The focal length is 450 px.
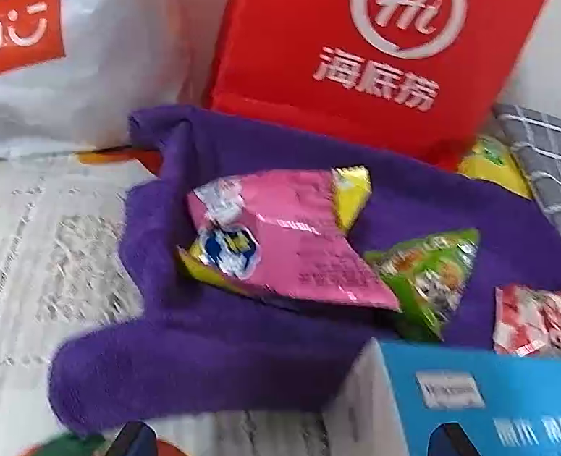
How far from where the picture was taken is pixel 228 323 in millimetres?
188

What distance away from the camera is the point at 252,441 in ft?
0.544

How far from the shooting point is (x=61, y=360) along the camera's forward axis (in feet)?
0.473

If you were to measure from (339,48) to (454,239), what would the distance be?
0.523 ft

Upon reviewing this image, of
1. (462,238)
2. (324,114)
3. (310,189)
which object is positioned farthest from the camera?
(324,114)

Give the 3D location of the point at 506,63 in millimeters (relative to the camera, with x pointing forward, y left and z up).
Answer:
(314, -180, 143)

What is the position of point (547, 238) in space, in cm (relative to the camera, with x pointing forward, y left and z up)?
(34.6, -23.6, 0.0)

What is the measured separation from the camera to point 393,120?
0.340 metres

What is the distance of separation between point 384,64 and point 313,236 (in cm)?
18.2

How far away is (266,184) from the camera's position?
210 mm

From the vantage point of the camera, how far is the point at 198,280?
208mm

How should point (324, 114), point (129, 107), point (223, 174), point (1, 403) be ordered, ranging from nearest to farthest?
point (1, 403), point (129, 107), point (223, 174), point (324, 114)

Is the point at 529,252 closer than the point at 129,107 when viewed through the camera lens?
No

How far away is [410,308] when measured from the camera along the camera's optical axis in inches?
8.02

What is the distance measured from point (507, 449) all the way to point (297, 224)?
0.407 ft

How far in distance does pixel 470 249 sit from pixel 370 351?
112 mm

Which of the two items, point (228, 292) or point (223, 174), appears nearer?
point (228, 292)

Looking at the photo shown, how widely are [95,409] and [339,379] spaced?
98mm

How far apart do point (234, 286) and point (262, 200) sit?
41mm

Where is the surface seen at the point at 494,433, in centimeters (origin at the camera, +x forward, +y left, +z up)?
(12.8, -7.5, -6.8)

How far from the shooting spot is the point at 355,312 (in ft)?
0.674

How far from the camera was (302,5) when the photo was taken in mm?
275

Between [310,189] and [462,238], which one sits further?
[462,238]
